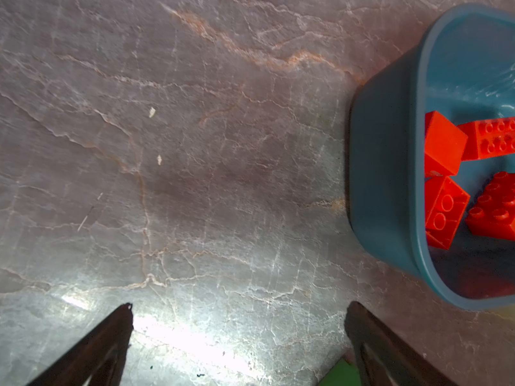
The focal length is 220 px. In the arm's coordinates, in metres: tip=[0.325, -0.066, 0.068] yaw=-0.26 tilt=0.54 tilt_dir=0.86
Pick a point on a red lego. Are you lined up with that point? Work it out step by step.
Red lego: pixel (446, 200)
Spot straight below the gripper: (214, 270)
Error right in the picture ≈ 0.189 m
Error up in the picture ≈ 0.046 m
Picture right, in the arm's axes = (cos(yaw), sin(yaw)) = (cos(-0.26), sin(-0.26)) = (0.966, -0.257)
Picture up, in the arm's axes = (-sin(yaw), cos(yaw)) = (0.257, 0.966)
Move = error right · picture right + error up · picture up = 0.189 · (0.966, -0.257) + 0.046 · (0.257, 0.966) = (0.194, -0.004) m
New position = tip + move = (0.325, -0.066) + (0.194, -0.004) = (0.519, -0.070) m
Length of the move = √(0.194² + (-0.004)²) = 0.194 m
Lined up (within 0.02 m)? 0.194 ≥ 0.02, so no
